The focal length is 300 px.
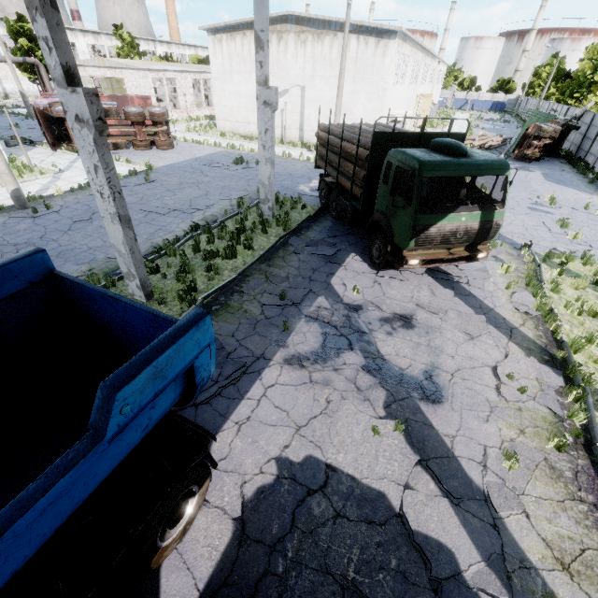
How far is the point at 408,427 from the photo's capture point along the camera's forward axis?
5.67m

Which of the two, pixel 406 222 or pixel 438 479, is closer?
pixel 438 479

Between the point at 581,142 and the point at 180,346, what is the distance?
40.9m

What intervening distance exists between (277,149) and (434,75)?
3634 centimetres

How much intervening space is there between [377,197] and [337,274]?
107 inches

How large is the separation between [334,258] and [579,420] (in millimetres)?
7497

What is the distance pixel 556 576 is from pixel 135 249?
9.70 metres

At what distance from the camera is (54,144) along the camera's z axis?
21.3 metres

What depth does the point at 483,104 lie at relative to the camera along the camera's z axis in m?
72.1

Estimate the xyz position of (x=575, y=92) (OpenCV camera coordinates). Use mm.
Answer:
(35437, -26443, 38375)

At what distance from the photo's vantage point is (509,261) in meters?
11.3

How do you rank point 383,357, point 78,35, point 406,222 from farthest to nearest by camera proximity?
point 78,35, point 406,222, point 383,357

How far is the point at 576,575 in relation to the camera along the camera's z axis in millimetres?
4055

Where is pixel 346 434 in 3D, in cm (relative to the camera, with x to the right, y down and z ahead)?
(86, 248, 546)

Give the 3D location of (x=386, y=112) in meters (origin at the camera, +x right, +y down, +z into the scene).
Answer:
(7.15, -15.26, 24.48)

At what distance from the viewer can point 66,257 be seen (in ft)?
32.9

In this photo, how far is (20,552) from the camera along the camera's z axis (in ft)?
6.82

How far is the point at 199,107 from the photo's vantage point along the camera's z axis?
39.7 meters

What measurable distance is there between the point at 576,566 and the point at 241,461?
16.4 ft

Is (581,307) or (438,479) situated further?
(581,307)

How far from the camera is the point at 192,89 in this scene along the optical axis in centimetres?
3772

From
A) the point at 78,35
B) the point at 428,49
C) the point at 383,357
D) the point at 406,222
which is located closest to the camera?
the point at 383,357

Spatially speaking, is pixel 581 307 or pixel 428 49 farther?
pixel 428 49
